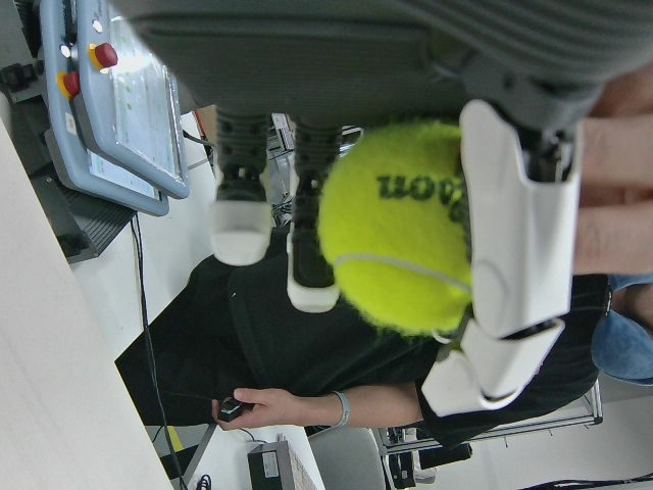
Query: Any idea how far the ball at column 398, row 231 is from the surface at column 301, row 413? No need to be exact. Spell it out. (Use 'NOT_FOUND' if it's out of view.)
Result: eighty-five centimetres
